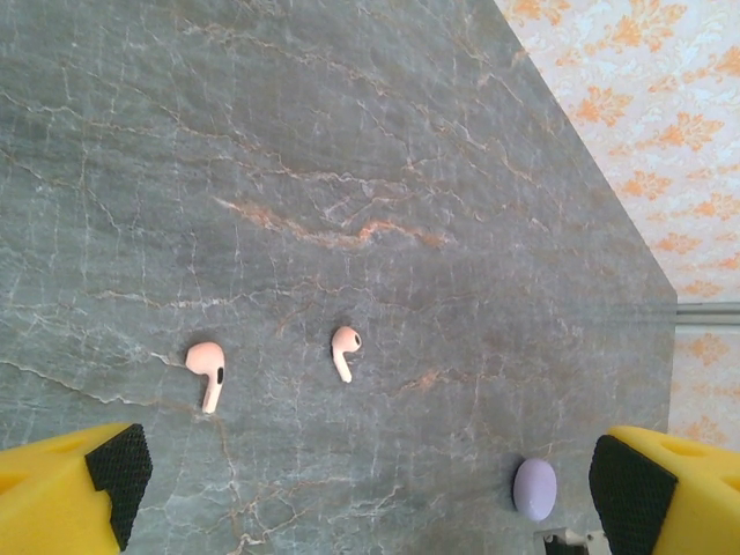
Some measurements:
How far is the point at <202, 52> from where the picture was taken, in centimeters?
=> 22.2 cm
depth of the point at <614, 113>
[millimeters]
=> 483 mm
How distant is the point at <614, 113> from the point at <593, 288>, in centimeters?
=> 19.2 cm
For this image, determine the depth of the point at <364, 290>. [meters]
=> 0.285 m
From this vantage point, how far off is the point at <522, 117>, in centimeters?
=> 43.3 cm
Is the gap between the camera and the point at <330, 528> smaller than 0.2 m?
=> no
